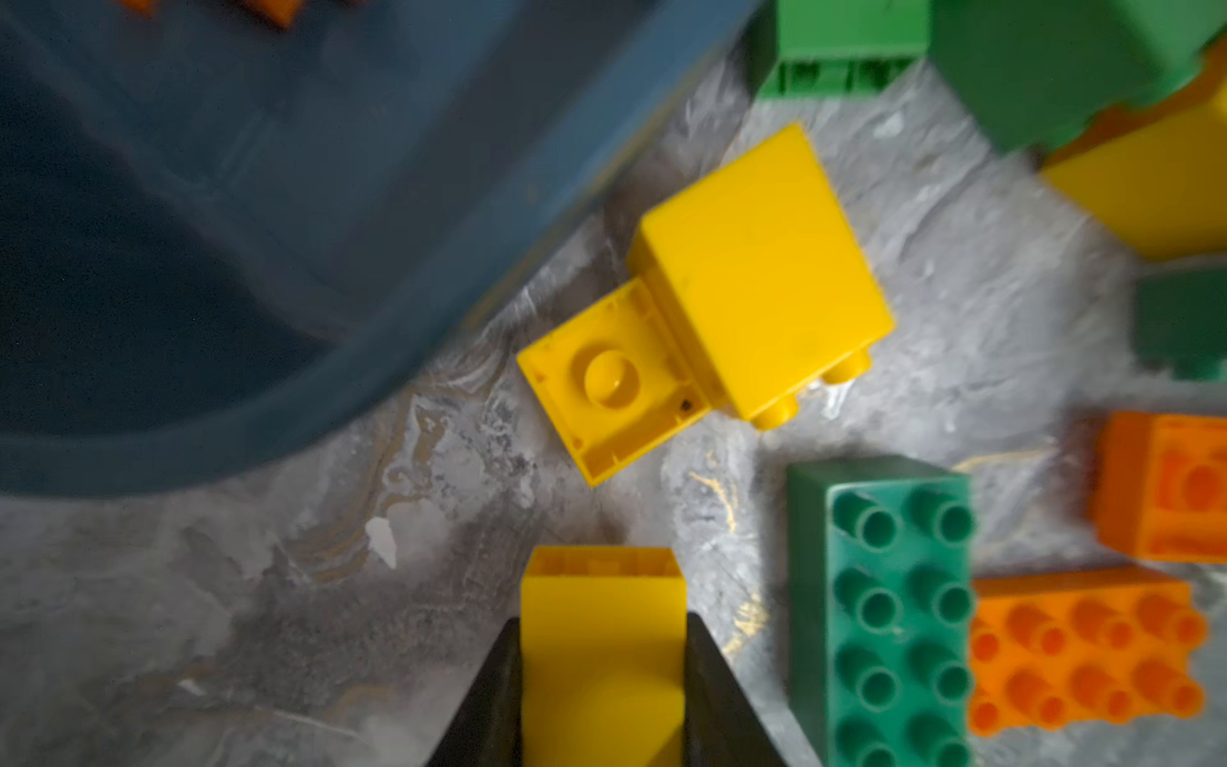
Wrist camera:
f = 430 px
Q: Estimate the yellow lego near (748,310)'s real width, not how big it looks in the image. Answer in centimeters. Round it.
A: That'd be about 4 centimeters.
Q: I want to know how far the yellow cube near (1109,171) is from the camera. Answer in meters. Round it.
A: It's roughly 0.09 meters from the lens.
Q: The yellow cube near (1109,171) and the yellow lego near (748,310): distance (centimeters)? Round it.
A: Roughly 9 centimeters.
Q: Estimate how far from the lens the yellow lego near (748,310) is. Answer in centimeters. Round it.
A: Close to 8 centimeters.
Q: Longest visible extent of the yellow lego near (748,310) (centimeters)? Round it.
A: I'd say 7 centimeters.
